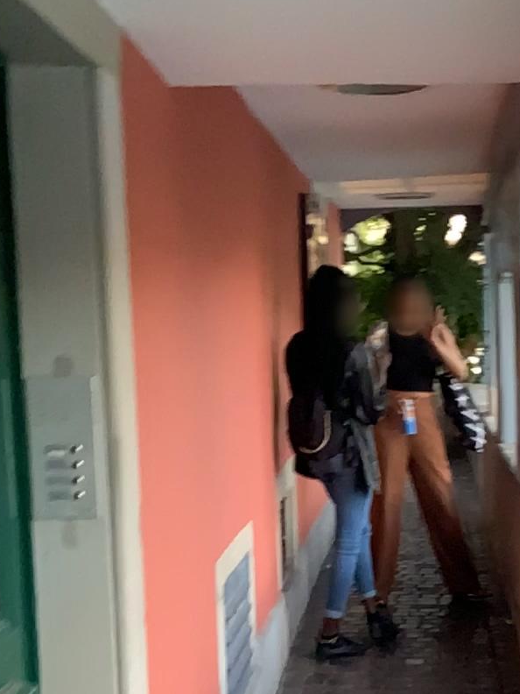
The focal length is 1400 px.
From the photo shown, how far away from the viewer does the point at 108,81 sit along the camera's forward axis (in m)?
2.76

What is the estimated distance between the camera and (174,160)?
3.65m

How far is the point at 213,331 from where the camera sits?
12.9 feet

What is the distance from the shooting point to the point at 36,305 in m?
2.66

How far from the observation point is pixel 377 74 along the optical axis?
10.7 ft

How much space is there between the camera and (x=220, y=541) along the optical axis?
157 inches
